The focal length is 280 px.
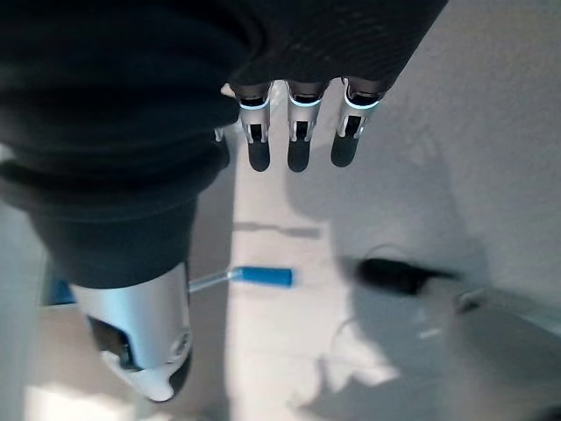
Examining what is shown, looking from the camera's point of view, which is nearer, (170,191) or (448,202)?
(170,191)

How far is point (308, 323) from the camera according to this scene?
24.81 inches

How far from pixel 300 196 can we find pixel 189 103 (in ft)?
1.931

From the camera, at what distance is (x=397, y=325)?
1.873ft

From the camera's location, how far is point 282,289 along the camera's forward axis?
0.641 m

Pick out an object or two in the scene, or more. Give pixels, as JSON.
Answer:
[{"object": "blue grip", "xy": [263, 277]}]

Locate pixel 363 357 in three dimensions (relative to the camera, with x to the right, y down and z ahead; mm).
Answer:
(208, 288, 596)

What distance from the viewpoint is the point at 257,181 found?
66.1cm

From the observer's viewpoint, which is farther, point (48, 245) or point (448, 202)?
point (448, 202)

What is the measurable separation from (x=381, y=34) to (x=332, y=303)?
0.609 m

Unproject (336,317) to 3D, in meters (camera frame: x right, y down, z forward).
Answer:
(0.154, 0.209, 0.613)

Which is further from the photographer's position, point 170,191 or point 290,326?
point 290,326

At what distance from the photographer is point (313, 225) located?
62.5 cm

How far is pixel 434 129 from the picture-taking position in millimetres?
566

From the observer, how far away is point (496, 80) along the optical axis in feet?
1.778

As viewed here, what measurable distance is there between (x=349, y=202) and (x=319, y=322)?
10.93 inches

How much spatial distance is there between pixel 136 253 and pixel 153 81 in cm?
5.1

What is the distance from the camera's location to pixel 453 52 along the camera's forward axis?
0.559 meters
